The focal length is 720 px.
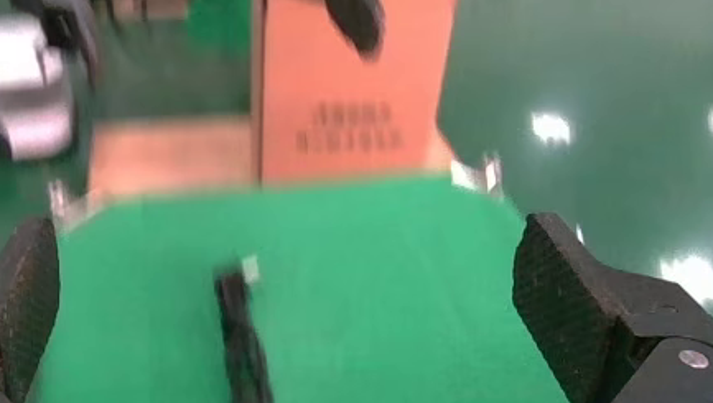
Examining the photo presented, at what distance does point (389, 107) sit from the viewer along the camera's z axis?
37.11 inches

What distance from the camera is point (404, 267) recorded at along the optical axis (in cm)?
69.2

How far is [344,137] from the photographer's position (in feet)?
3.149

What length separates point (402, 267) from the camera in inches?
27.25

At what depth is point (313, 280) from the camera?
2.171ft
